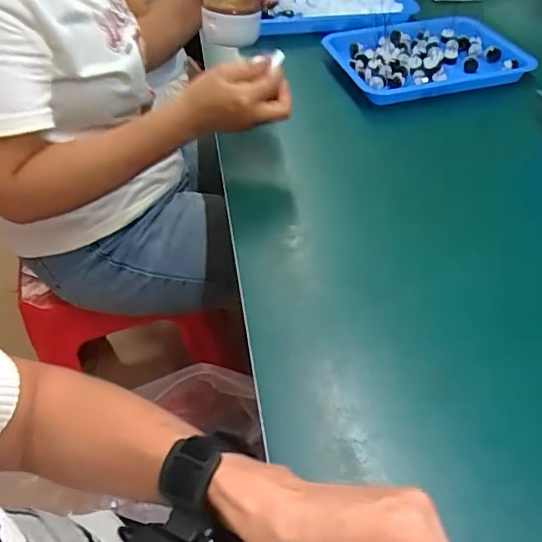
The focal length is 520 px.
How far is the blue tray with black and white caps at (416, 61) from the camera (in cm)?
82.7
